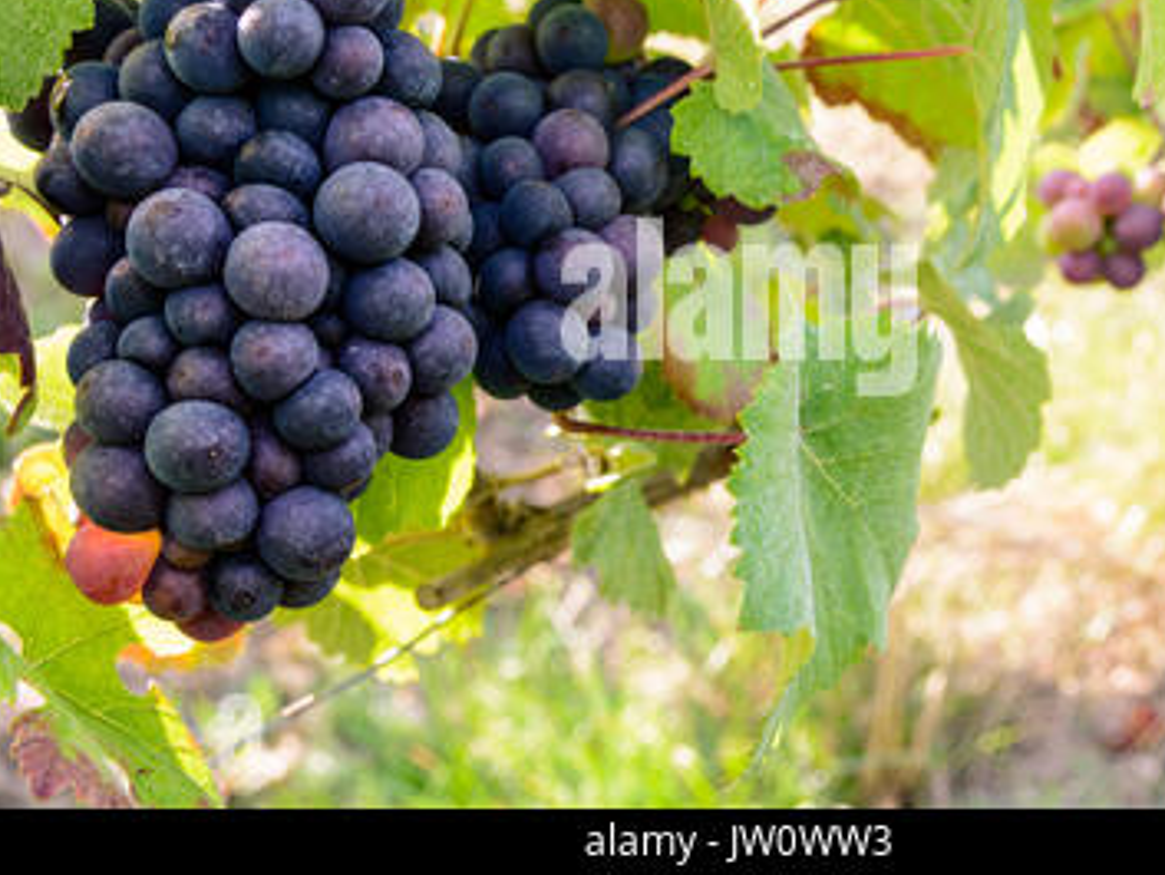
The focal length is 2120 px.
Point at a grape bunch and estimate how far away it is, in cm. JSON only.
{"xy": [252, 275], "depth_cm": 31.7}
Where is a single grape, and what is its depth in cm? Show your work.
Pixel: (196, 447)
Endpoints: (146, 450), (249, 444)
Size in the image = √((249 − 146)² + (450 − 444)²) = 103 px
Actual size ≈ 1.5 cm
Depth = focal length × actual size ÷ size in the image = 2120 × 1.5 ÷ 103 = 30.9 cm
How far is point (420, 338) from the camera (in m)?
0.333
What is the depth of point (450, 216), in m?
0.337
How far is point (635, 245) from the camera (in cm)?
37.6
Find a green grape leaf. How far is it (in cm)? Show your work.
Pixel: (830, 500)
Endpoints: (773, 728), (849, 328)
Size in the image = √((849 − 773)² + (728 − 328)²) = 407 px
Actual size ≈ 7.3 cm
Depth = focal length × actual size ÷ size in the image = 2120 × 7.3 ÷ 407 = 38.0 cm
